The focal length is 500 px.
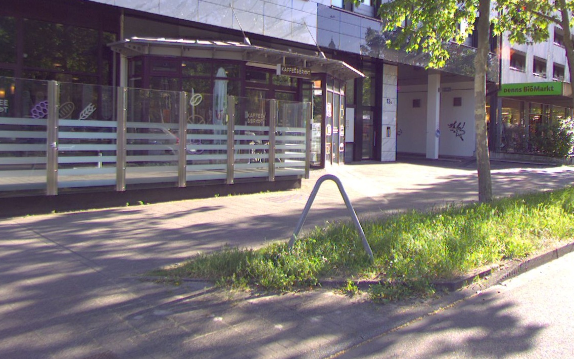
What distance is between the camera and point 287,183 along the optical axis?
39.7ft

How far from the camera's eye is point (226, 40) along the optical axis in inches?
555

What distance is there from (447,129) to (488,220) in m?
23.3

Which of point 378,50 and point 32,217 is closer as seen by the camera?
point 32,217

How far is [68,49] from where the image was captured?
14001 mm

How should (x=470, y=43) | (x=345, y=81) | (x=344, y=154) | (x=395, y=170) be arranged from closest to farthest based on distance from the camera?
(x=395, y=170)
(x=344, y=154)
(x=345, y=81)
(x=470, y=43)

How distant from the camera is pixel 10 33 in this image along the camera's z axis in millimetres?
13066

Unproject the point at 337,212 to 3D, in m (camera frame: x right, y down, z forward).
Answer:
(0.90, 0.55, 8.87)

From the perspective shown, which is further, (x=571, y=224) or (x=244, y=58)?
(x=244, y=58)

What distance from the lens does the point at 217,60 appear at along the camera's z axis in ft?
45.6

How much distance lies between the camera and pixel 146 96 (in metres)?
13.3

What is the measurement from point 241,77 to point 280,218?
6830mm

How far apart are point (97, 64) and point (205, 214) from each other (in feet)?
32.7

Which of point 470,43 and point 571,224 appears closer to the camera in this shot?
point 571,224

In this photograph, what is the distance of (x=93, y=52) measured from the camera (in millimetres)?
14483

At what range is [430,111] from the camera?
2534cm

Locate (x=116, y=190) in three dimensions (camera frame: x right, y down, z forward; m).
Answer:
(-3.09, 0.19, 9.25)

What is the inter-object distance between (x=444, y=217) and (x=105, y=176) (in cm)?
604

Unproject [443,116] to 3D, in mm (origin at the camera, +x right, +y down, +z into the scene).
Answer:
(9317, -3604, 29235)

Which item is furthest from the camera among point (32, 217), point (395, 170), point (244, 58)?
point (395, 170)

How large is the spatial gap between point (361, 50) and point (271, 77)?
15.7ft

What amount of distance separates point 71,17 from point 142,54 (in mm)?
1990

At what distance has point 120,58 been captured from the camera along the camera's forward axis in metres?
13.9
